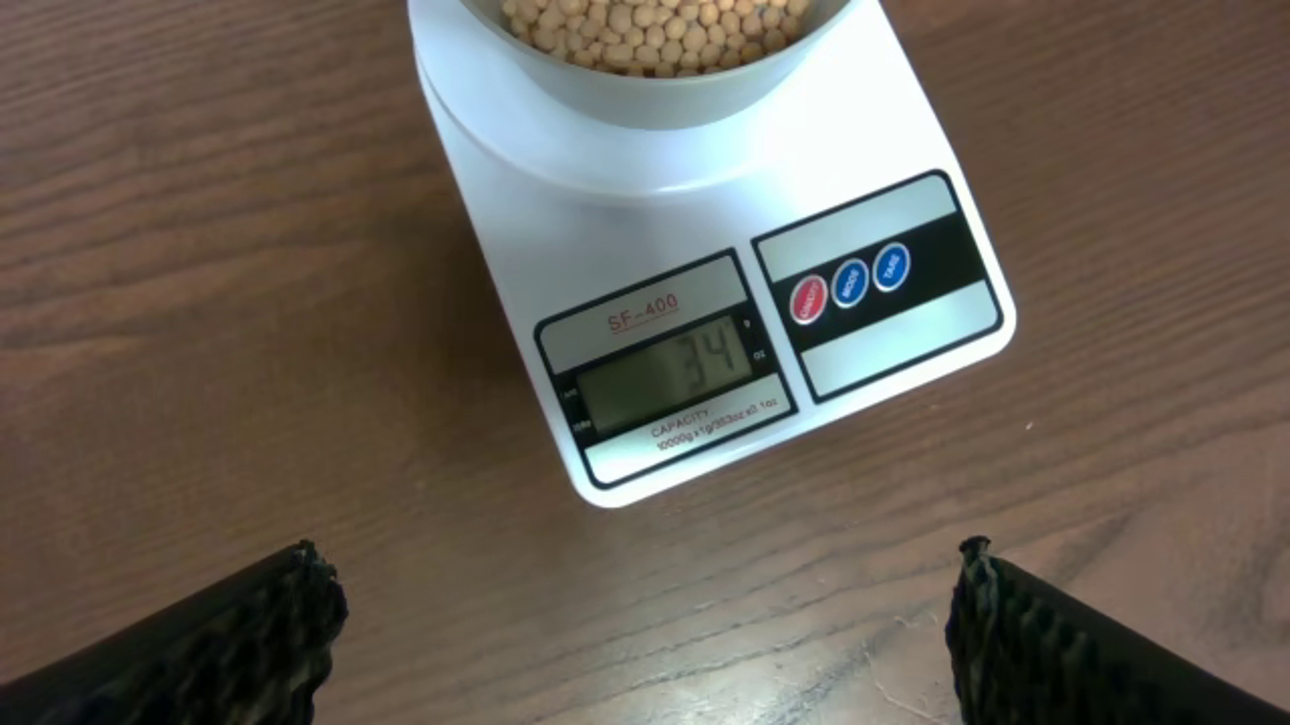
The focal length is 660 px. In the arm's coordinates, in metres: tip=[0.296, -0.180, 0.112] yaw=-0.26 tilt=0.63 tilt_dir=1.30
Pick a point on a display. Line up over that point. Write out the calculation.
Display: pixel (670, 373)
Spot straight below the gripper: (642, 533)
Offset right in the image ≈ 0.008 m
Offset up in the image ≈ 0.050 m
Image right, in the arm's axes = (cos(yaw), sin(yaw)) = (cos(-0.26), sin(-0.26)) = (0.966, -0.257)
Image up, in the arm's axes = (-sin(yaw), cos(yaw)) = (0.257, 0.966)
Move = offset right · image right + offset up · image up = 0.008 · (0.966, -0.257) + 0.050 · (0.257, 0.966) = (0.021, 0.046) m
Goal = tip + move = (0.296, -0.180) + (0.021, 0.046) = (0.317, -0.134) m
Distance to move = √(0.021² + 0.046²) = 0.051 m
Lined up before moving (within 0.02 m)? 0.051 ≥ 0.02, so no
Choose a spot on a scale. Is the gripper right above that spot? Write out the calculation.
Scale: pixel (746, 270)
Spot straight below the gripper: (642, 533)
Offset right in the image ≈ 0.031 m
Offset up in the image ≈ 0.082 m
Image right, in the arm's axes = (cos(yaw), sin(yaw)) = (cos(-0.26), sin(-0.26)) = (0.966, -0.257)
Image up, in the arm's axes = (-sin(yaw), cos(yaw)) = (0.257, 0.966)
Move = offset right · image right + offset up · image up = 0.031 · (0.966, -0.257) + 0.082 · (0.257, 0.966) = (0.051, 0.071) m
Goal = tip + move = (0.296, -0.180) + (0.051, 0.071) = (0.347, -0.109) m
Distance to move = √(0.051² + 0.071²) = 0.087 m
Lined up (within 0.02 m)? 0.087 ≥ 0.02, so no
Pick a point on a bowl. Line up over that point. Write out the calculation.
Bowl: pixel (656, 103)
Spot straight below the gripper: (642, 533)
Offset right in the image ≈ 0.002 m
Offset up in the image ≈ 0.114 m
Image right, in the arm's axes = (cos(yaw), sin(yaw)) = (cos(-0.26), sin(-0.26)) = (0.966, -0.257)
Image up, in the arm's axes = (-sin(yaw), cos(yaw)) = (0.257, 0.966)
Move = offset right · image right + offset up · image up = 0.002 · (0.966, -0.257) + 0.114 · (0.257, 0.966) = (0.031, 0.110) m
Goal = tip + move = (0.296, -0.180) + (0.031, 0.110) = (0.327, -0.070) m
Distance to move = √(0.031² + 0.110²) = 0.114 m
Lined up before moving (within 0.02 m)? 0.114 ≥ 0.02, so no
